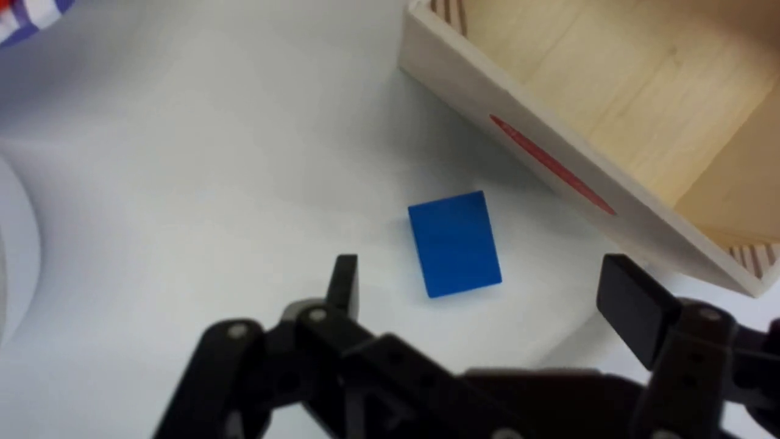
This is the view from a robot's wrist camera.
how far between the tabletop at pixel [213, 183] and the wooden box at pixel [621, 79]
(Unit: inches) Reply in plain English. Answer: The distance separating the tabletop at pixel [213, 183] and the wooden box at pixel [621, 79] is roughly 6.7 in.
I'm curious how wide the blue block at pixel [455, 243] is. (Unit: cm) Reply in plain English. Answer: The estimated width of the blue block at pixel [455, 243] is 3.0 cm.
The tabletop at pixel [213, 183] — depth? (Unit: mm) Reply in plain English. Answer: In this image, the depth of the tabletop at pixel [213, 183] is roughly 183 mm.
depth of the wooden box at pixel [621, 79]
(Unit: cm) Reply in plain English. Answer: Looking through the camera, the wooden box at pixel [621, 79] is about 18.0 cm away.
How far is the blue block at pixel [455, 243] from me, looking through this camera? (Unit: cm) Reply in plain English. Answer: In this image, the depth of the blue block at pixel [455, 243] is roughly 17.2 cm.
